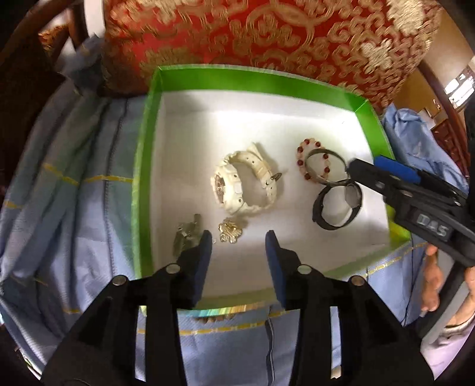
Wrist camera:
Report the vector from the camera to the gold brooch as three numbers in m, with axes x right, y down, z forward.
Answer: (-0.007, 0.040, 0.165)
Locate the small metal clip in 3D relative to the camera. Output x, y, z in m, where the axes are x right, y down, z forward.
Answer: (-0.045, 0.041, 0.158)
